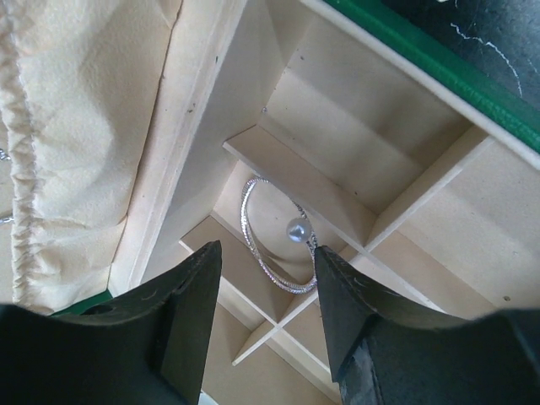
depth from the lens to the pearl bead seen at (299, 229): 19 cm
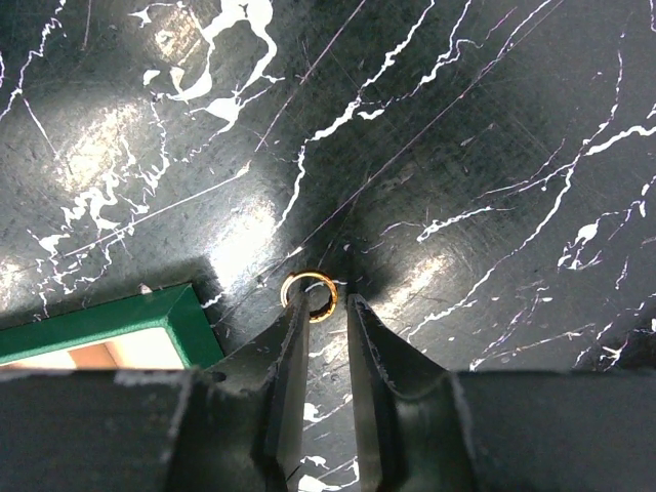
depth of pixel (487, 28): 12 cm
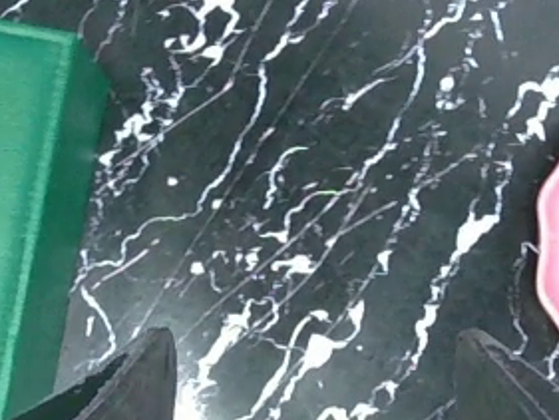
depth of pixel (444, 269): 43 cm
